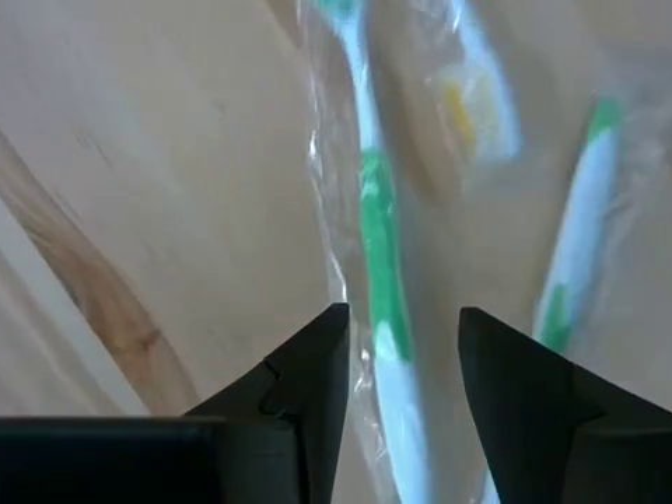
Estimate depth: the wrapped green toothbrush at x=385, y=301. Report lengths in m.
0.139

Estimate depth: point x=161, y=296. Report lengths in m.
0.140

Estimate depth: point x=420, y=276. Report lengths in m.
0.144

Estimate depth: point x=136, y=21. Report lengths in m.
0.139

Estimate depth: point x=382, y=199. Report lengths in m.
0.141

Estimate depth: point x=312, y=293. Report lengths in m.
0.142

